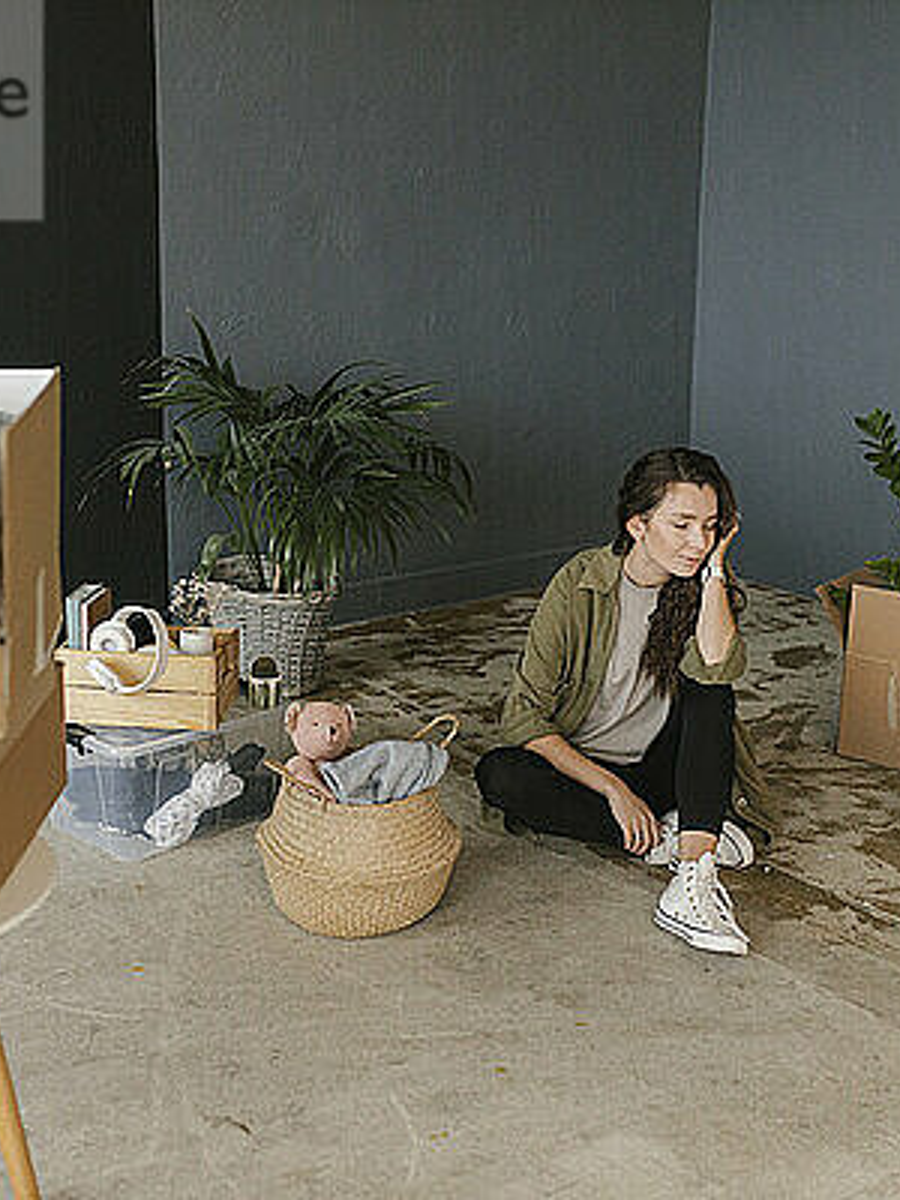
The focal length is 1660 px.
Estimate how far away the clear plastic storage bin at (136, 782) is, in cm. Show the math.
Endpoints: (71, 745), (228, 752)
Actual size ≈ 29.5 cm
Apparent size = √((228 − 71)² + (752 − 745)²) = 157 px
Depth = focal length × actual size ÷ apparent size = 1660 × 29.5 ÷ 157 = 311.9 cm
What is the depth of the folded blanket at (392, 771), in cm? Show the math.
Endpoints: (325, 788), (448, 754)
Actual size ≈ 20.6 cm
Apparent size = √((448 − 325)² + (788 − 754)²) = 128 px
Depth = focal length × actual size ÷ apparent size = 1660 × 20.6 ÷ 128 = 267.2 cm
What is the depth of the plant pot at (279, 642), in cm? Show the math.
Endpoints: (208, 616), (331, 616)
Actual size ≈ 28.9 cm
Apparent size = 331 − 208 = 123 px
Depth = focal length × actual size ÷ apparent size = 1660 × 28.9 ÷ 123 = 390.0 cm
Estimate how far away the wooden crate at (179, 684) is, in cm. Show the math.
Endpoints: (65, 699), (239, 678)
Actual size ≈ 32.3 cm
Apparent size = √((239 − 65)² + (699 − 678)²) = 175 px
Depth = focal length × actual size ÷ apparent size = 1660 × 32.3 ÷ 175 = 306.4 cm
